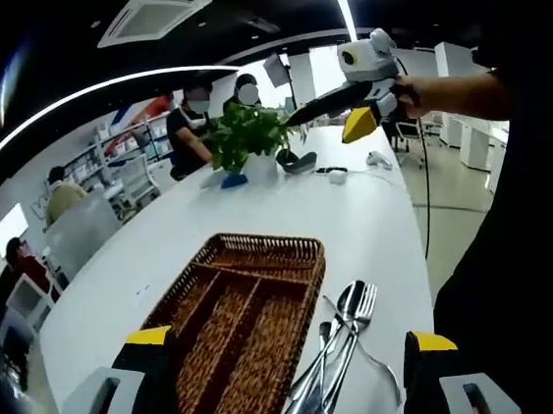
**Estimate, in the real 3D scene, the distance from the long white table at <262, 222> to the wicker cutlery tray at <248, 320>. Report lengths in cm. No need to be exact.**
31 cm.

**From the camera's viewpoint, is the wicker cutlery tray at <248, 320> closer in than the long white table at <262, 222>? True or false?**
True.

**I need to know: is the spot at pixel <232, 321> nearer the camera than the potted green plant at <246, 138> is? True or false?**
True.

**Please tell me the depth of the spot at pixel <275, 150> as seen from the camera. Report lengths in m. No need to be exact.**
0.78 m.

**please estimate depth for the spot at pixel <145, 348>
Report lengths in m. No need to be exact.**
0.06 m.

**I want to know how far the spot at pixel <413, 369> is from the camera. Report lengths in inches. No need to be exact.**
2 in.

